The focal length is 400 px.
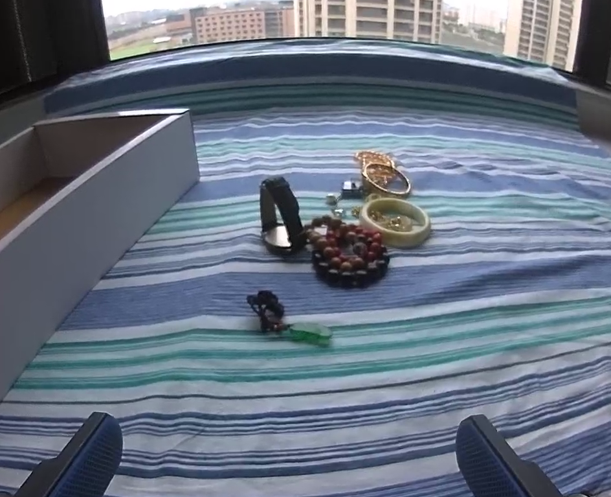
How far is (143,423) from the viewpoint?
23.4 cm

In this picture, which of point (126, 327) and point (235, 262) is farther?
point (235, 262)

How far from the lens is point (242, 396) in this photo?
257 millimetres

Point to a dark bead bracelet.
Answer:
[349,256]

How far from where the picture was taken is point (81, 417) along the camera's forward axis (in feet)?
0.772

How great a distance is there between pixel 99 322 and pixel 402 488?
0.907 ft

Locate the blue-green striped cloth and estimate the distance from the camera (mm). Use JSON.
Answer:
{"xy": [420, 393], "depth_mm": 258}

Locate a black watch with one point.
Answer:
[278, 214]

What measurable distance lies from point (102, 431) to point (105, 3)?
992 mm

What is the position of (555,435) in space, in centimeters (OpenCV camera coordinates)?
(18.1, 12.5, 22.1)

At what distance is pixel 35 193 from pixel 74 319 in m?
0.336

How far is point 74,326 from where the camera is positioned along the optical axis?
30.7 cm

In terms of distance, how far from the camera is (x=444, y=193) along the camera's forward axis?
0.494 meters

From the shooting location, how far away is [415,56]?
2.470ft

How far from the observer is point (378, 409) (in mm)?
249

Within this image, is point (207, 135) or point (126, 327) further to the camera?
point (207, 135)

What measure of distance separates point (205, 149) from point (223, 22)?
42.8cm

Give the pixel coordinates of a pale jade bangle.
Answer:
(395,220)

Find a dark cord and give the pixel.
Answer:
(267, 308)

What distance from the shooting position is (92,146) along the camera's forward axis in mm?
510

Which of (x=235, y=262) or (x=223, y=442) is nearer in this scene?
(x=223, y=442)

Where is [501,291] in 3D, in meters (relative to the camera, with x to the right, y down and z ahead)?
(0.184, 0.036, 0.343)
